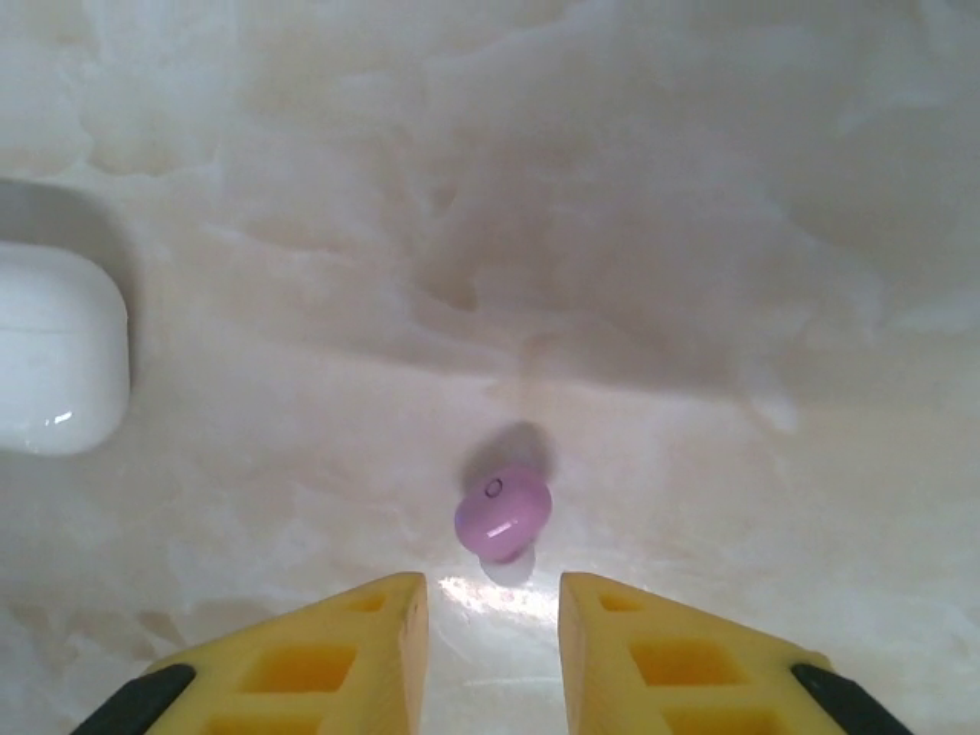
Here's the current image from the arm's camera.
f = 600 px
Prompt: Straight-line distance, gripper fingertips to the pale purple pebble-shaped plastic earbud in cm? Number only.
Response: 3

